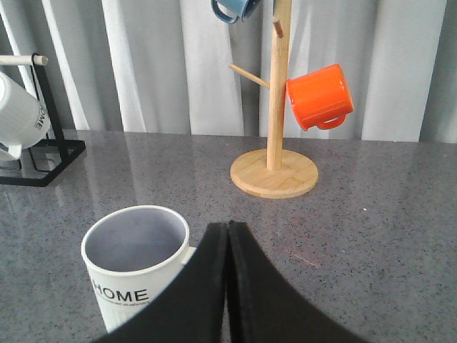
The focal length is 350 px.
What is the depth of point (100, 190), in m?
0.512
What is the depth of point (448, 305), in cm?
32.9
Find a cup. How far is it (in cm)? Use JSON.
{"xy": [136, 249], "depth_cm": 32.3}
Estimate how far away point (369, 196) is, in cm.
48.3
